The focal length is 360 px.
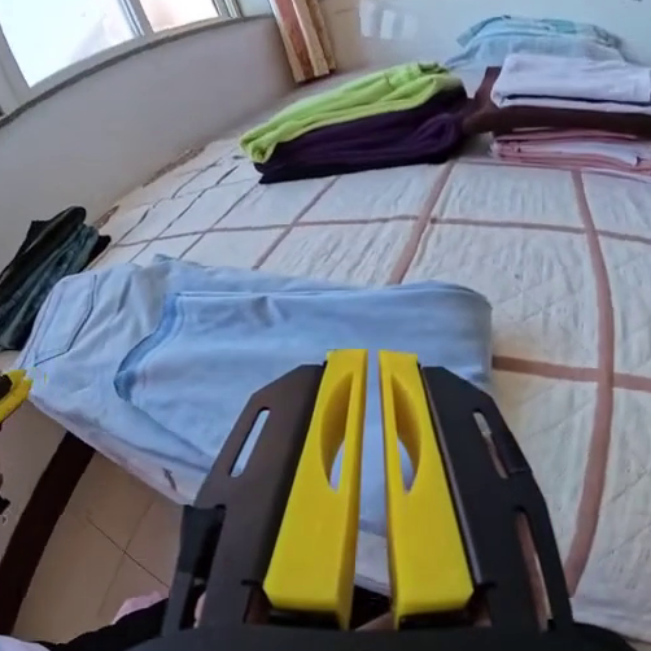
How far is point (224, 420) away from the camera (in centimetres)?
24.7

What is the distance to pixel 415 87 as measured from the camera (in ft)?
1.432

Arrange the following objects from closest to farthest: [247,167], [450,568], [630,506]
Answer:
[450,568] < [630,506] < [247,167]

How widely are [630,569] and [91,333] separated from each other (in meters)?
0.556

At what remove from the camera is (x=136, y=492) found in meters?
0.925

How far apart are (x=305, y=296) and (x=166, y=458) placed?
0.180 meters

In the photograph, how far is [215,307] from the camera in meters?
0.317

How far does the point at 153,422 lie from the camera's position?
0.295 metres

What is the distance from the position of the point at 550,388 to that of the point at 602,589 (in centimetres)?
12.2

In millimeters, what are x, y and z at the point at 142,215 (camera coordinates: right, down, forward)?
(-429, -269, 800)

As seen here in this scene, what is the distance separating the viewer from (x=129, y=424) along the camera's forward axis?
1.013 feet

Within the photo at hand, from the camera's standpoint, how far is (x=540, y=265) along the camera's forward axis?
26.4 cm

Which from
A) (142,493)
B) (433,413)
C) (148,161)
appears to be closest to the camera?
(433,413)

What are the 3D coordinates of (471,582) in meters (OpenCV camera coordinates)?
(0.026, 0.045, 0.050)

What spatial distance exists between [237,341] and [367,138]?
1.226 feet

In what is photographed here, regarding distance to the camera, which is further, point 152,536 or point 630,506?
point 152,536

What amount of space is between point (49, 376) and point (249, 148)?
0.445m

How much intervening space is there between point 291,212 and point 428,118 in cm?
22.6

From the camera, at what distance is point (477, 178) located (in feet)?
1.354

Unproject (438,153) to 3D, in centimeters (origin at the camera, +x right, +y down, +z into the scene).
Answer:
(14.7, -24.2, 46.6)

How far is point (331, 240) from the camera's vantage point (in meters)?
0.383

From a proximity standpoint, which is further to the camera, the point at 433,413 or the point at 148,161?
the point at 148,161

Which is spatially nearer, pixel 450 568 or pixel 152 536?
pixel 450 568
